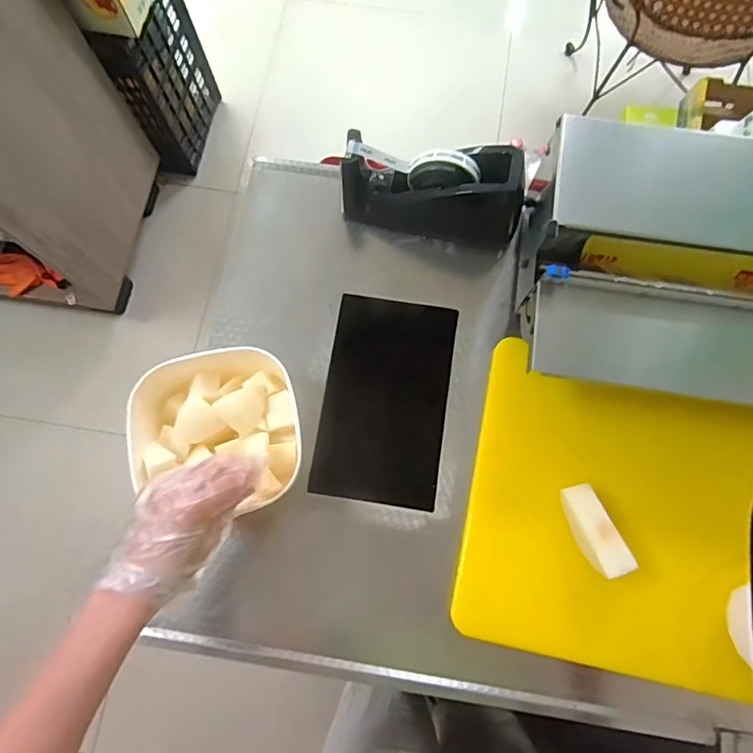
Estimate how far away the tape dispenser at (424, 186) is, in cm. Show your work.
Edges: (340, 179), (524, 197)
Actual span ≈ 20.4 cm
Span in the image = √((524 − 340)² + (197 − 179)²) = 185 px
Focal length ≈ 500 px
Distance = focal length × actual span ÷ span in the image = 500 × 20.4 ÷ 185 = 55.1 cm
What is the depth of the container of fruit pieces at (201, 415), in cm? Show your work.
Edges: (126, 432), (301, 432)
Actual span ≈ 18.8 cm
Span in the image = 301 − 126 = 175 px
Distance = focal length × actual span ÷ span in the image = 500 × 18.8 ÷ 175 = 53.7 cm
